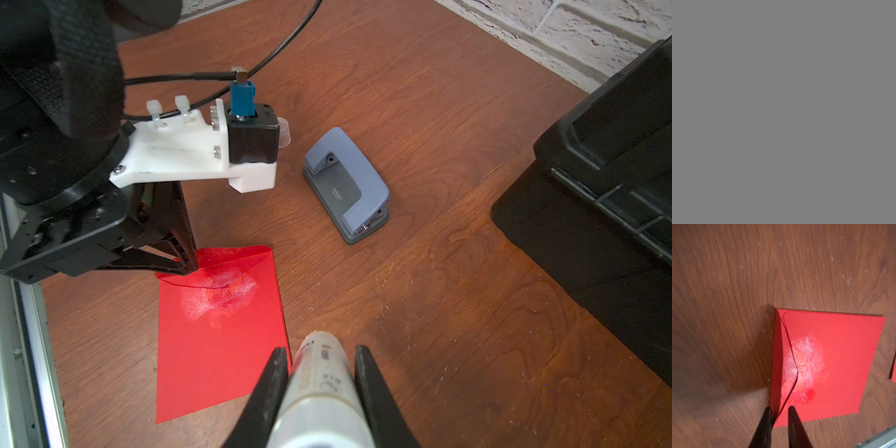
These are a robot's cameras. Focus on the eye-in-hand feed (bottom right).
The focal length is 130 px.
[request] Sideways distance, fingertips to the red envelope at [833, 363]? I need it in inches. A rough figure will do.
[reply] right 2
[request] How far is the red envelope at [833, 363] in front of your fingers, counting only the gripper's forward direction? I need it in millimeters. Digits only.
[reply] 34
